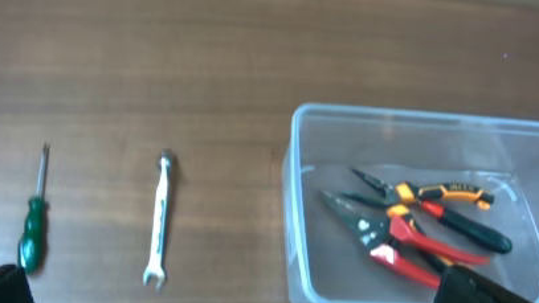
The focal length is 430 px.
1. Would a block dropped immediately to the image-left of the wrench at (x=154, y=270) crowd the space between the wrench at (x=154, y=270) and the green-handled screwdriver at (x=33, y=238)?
yes
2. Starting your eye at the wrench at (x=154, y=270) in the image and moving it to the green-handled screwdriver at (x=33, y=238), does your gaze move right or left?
left
